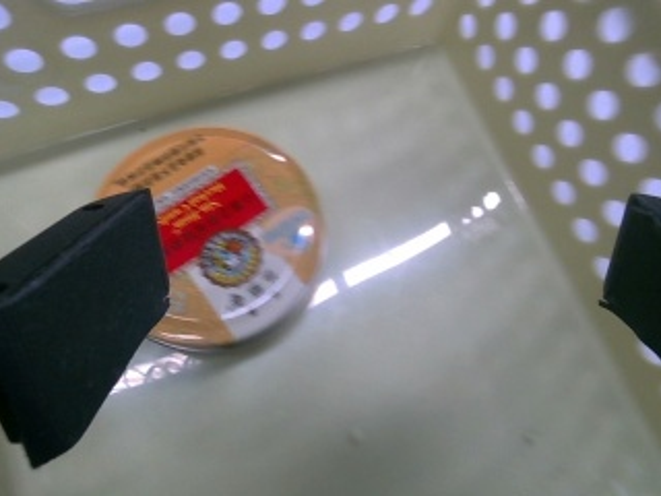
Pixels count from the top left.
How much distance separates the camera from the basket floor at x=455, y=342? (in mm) Approx. 155 mm.
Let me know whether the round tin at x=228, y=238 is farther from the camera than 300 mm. Nope.
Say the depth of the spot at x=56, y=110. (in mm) Approx. 154 mm.
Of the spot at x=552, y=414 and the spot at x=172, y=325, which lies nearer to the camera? The spot at x=172, y=325.
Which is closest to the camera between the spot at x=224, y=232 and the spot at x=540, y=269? The spot at x=224, y=232.
